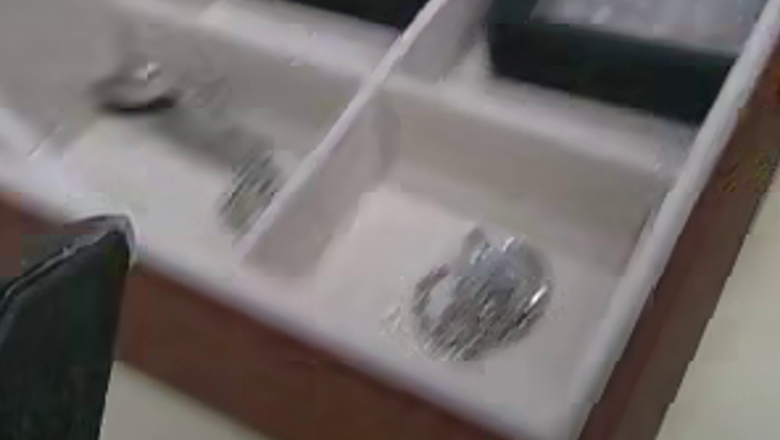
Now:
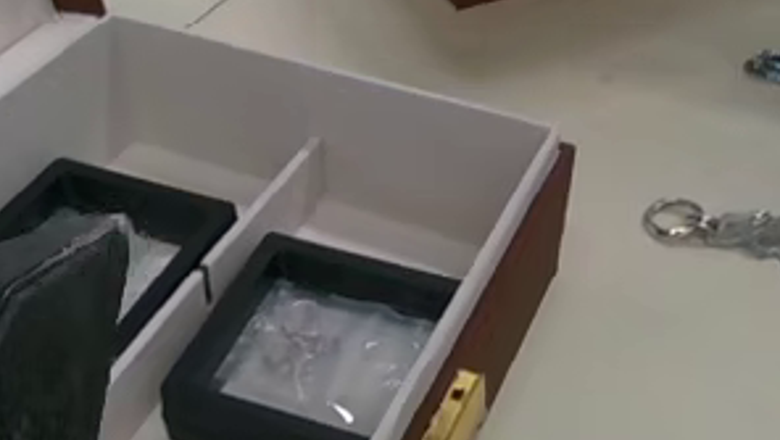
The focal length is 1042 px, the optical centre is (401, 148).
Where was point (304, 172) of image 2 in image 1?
out of view
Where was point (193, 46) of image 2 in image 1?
out of view
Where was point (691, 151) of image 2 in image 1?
out of view
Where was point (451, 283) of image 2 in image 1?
out of view
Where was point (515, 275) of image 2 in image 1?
out of view
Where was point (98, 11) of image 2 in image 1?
out of view
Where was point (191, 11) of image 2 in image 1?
out of view
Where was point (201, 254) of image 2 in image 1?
out of view
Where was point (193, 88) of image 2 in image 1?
out of view
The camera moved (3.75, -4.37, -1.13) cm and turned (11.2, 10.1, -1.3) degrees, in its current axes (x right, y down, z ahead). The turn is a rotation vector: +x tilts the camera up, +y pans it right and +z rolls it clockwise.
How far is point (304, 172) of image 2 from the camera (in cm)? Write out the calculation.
Same point in image 1: out of view, so can't triangulate
Depth by eye ≈ 33.3 cm
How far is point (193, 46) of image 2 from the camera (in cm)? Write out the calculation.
Same point in image 1: out of view, so can't triangulate
Depth by eye ≈ 34.0 cm
